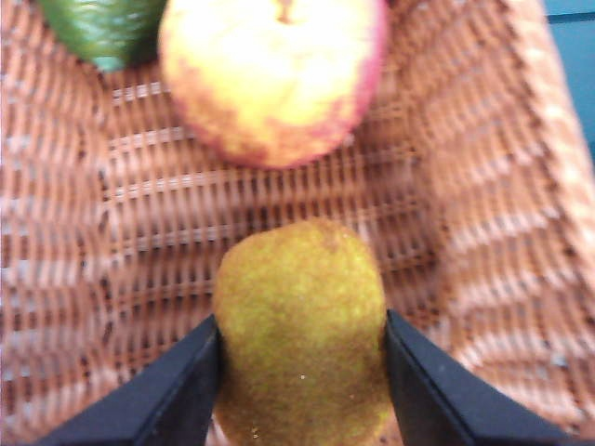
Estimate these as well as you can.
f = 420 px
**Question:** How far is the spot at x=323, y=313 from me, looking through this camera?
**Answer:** Its depth is about 10.2 centimetres.

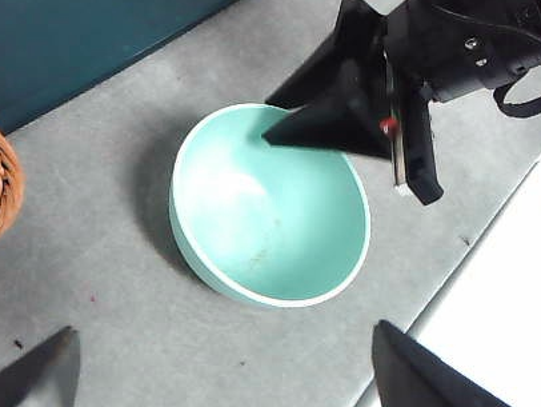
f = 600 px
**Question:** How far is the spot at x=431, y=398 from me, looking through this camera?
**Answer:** Its depth is about 9.4 centimetres.

